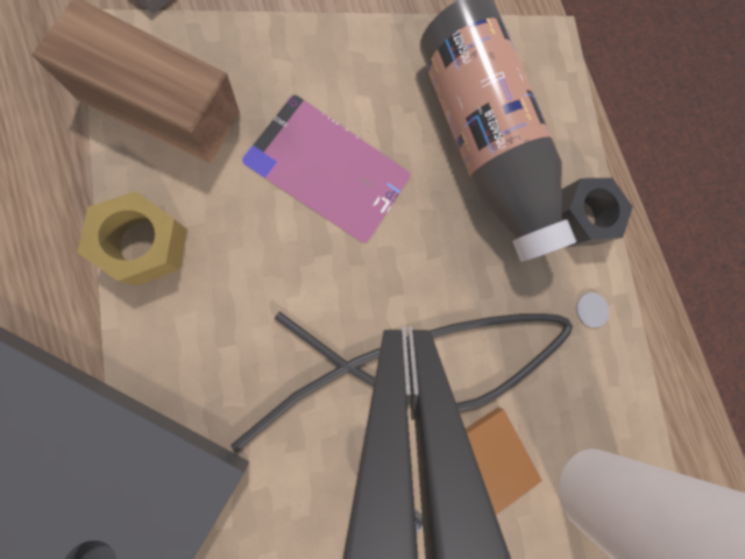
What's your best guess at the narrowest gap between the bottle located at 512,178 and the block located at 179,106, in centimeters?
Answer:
11.2
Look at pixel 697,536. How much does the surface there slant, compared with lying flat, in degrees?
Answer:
85
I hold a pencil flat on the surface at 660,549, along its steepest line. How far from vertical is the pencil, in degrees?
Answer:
5
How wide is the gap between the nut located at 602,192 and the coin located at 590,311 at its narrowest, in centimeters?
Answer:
3.1
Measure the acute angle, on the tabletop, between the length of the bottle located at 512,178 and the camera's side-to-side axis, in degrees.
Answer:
69
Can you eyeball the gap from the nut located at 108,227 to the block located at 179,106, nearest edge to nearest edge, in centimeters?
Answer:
3.4
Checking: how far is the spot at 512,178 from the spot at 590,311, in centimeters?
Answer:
10.6
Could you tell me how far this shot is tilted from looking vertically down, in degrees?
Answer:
12
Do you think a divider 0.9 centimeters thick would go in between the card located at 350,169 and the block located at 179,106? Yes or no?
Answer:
yes
